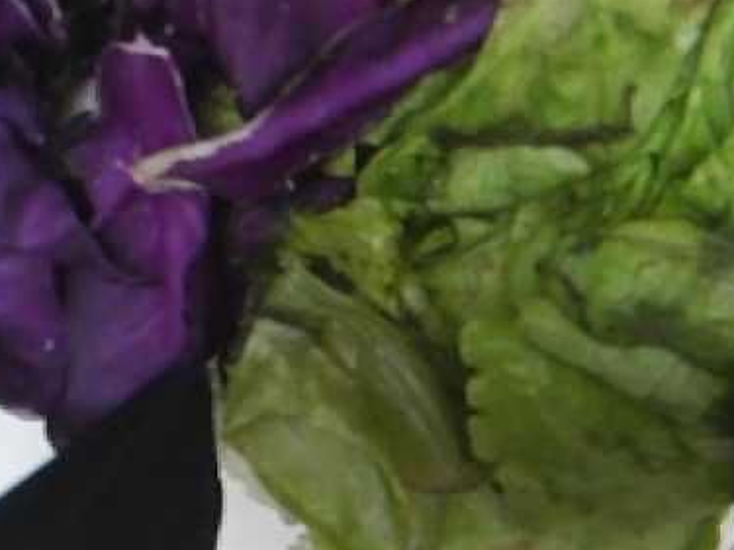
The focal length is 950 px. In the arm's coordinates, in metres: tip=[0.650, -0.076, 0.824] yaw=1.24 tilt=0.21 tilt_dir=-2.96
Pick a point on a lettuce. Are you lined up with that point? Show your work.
Lettuce: pixel (633, 271)
Going straight down, the gripper lands at: (483, 437)
Offset right in the image ≈ 0.018 m
Offset up in the image ≈ 0.023 m
Image right, in the arm's axes = (cos(yaw), sin(yaw)) = (cos(1.24), sin(1.24)) = (0.325, 0.946)
Image up, in the arm's axes = (-sin(yaw), cos(yaw)) = (-0.946, 0.325)
Move = offset right · image right + offset up · image up = 0.018 · (0.325, 0.946) + 0.023 · (-0.946, 0.325) = (-0.016, 0.025) m
Target = tip + move = (0.650, -0.076) + (-0.016, 0.025) = (0.634, -0.051) m
Distance to move = √((-0.016)² + 0.025²) = 0.030 m
Lined up (within 0.02 m)? 0.030 ≥ 0.02, so no
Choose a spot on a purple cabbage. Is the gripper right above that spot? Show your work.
Purple cabbage: pixel (69, 36)
Going straight down, the gripper lands at: (483, 437)
Offset right in the image ≈ -0.058 m
Offset up in the image ≈ 0.049 m
Image right, in the arm's axes = (cos(yaw), sin(yaw)) = (cos(1.24), sin(1.24)) = (0.325, 0.946)
Image up, in the arm's axes = (-sin(yaw), cos(yaw)) = (-0.946, 0.325)
Move = offset right · image right + offset up · image up = -0.058 · (0.325, 0.946) + 0.049 · (-0.946, 0.325) = (-0.065, -0.039) m
Target = tip + move = (0.650, -0.076) + (-0.065, -0.039) = (0.585, -0.115) m
Distance to move = √((-0.065)² + (-0.039)²) = 0.076 m
Lined up (within 0.02 m)? 0.076 ≥ 0.02, so no
